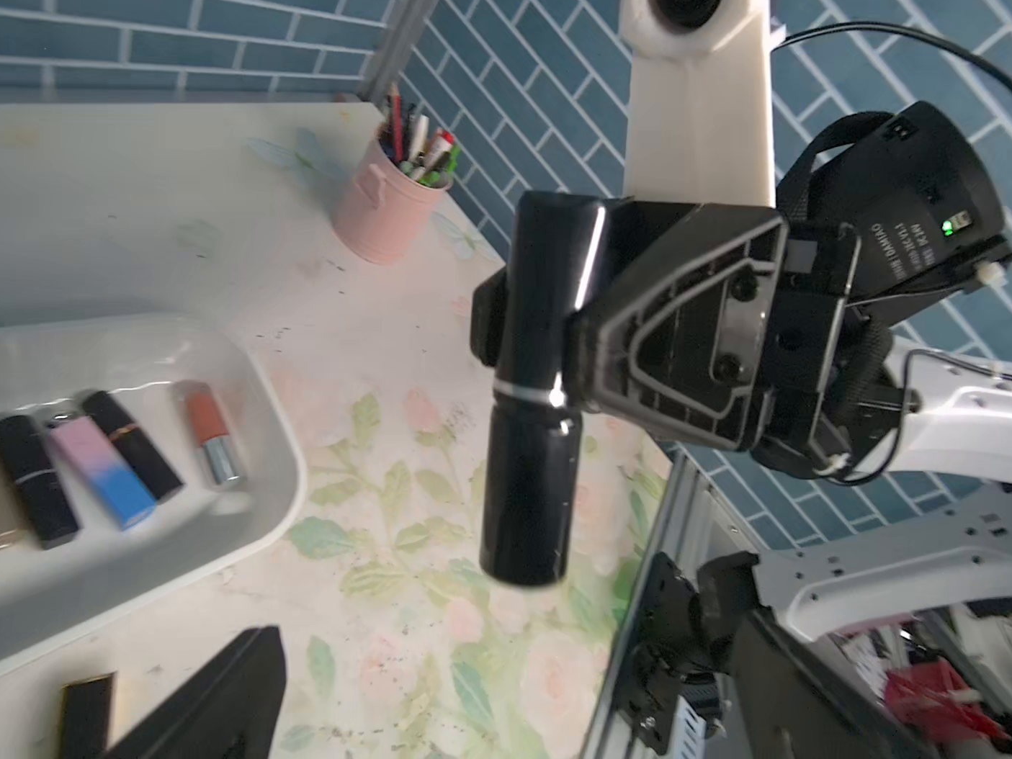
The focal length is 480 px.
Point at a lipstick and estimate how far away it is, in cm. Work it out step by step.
Location: (203, 412)
Endpoints: (191, 386), (232, 484)
Span in the image = sqrt((232 - 191)^2 + (484 - 386)^2) = 106 px
True span: about 7.8 cm
Depth = focal length * true span / span in the image = 480 * 7.8 / 106 = 35.3 cm
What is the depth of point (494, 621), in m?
0.432
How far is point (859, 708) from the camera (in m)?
0.067
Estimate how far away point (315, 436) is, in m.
0.412
